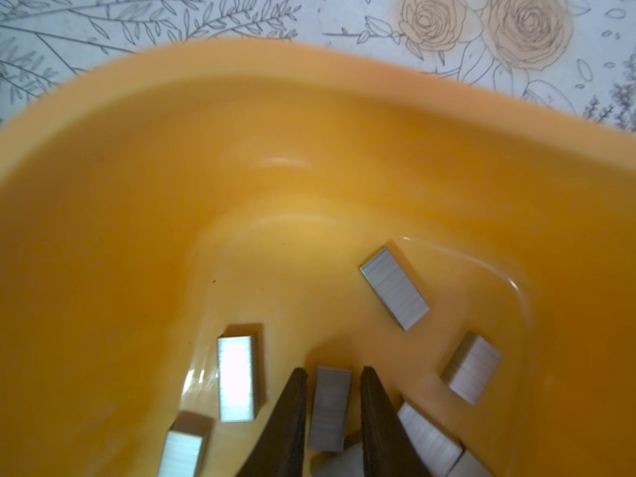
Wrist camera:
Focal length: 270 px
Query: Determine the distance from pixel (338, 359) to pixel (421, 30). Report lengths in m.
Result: About 0.127 meters, straight-line.
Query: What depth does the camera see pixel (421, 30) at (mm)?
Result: About 105 millimeters from the camera.
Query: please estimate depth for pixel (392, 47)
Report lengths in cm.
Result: Pixel (392, 47) sits about 10.5 centimeters away.
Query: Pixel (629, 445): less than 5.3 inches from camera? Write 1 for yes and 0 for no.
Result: 1
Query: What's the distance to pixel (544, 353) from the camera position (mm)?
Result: Approximately 96 millimeters.
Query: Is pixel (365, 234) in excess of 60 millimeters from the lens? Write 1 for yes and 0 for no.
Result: 1
